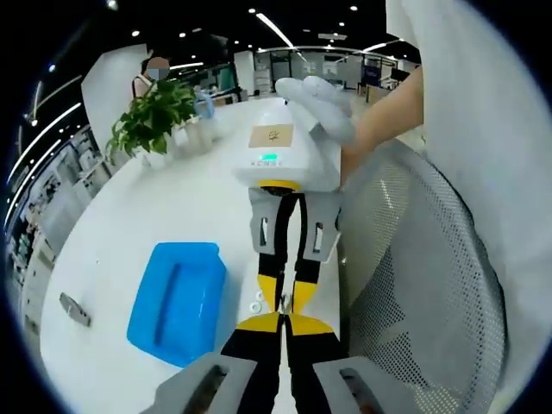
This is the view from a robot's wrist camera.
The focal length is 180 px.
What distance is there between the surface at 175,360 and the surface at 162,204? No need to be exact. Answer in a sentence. As the crow flies, the surface at 175,360 to the surface at 162,204 is 39 cm.
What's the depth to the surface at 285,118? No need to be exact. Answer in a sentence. The distance from the camera to the surface at 285,118 is 9 cm.
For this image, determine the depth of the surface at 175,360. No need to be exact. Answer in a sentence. The range from the camera to the surface at 175,360 is 13 cm.
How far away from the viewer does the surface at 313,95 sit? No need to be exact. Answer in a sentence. From the lens, the surface at 313,95 is about 8 cm away.
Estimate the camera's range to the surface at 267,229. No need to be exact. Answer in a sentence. Looking through the camera, the surface at 267,229 is about 17 cm away.
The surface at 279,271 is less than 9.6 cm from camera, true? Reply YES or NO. NO
